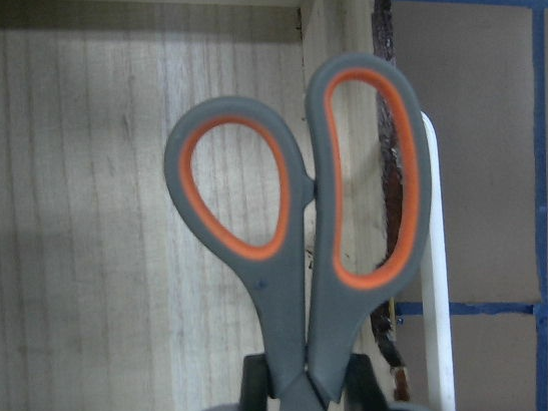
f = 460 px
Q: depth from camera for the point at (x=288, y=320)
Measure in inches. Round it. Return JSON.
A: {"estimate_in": 5}
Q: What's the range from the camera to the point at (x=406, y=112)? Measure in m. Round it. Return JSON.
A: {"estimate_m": 0.14}
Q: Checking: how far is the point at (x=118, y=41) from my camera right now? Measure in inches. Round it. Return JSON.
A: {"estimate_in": 9}
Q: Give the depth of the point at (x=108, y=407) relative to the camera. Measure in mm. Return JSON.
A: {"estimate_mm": 225}
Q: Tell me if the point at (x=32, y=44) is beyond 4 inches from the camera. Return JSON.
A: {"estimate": true}
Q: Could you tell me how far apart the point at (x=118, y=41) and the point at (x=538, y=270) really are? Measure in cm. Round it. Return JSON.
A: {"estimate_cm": 34}
